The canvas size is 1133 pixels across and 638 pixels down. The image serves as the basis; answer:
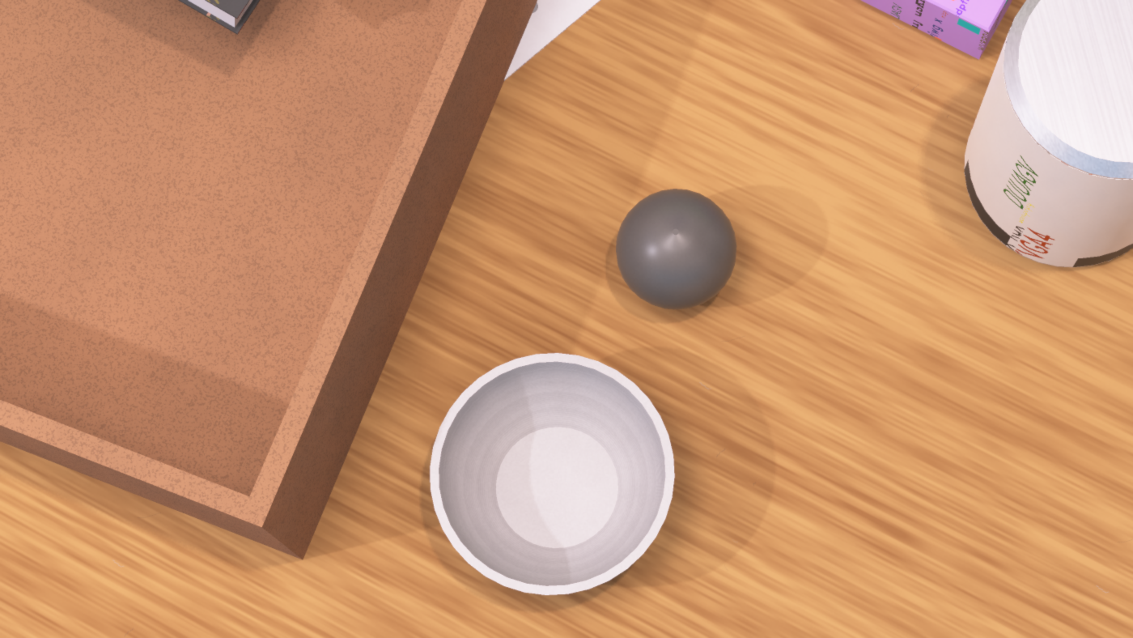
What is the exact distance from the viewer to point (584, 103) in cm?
79.6

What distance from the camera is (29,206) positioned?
31.31 inches

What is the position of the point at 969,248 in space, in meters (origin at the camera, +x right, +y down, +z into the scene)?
(0.146, -0.025, 0.774)

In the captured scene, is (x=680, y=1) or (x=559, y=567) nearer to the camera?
(x=559, y=567)

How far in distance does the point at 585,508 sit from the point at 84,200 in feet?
0.722

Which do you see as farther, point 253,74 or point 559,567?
point 253,74

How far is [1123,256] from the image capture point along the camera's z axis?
770 mm

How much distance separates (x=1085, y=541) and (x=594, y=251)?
202 mm

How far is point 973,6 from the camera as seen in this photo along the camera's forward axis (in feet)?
2.515

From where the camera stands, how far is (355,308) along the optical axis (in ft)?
2.309

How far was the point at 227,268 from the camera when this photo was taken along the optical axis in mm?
785

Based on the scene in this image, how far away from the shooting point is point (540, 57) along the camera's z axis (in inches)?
31.57

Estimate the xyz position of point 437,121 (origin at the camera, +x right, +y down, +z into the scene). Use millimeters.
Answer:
(-44, -66, 722)

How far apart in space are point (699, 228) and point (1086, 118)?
0.139 metres

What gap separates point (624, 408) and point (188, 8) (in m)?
0.230

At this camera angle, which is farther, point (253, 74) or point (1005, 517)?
point (253, 74)

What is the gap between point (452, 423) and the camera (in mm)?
736

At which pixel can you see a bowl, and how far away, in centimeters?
(552,474), 75.8 centimeters
